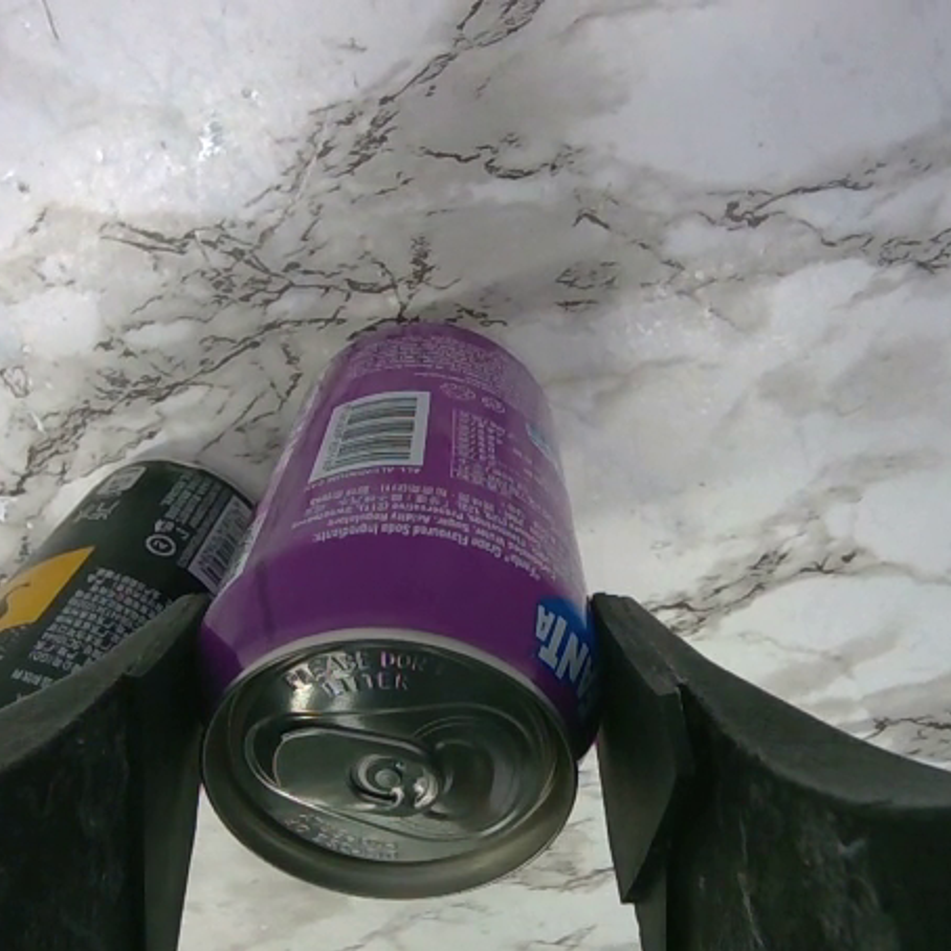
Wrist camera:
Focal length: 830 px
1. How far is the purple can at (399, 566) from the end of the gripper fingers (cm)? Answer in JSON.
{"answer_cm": 4.1}
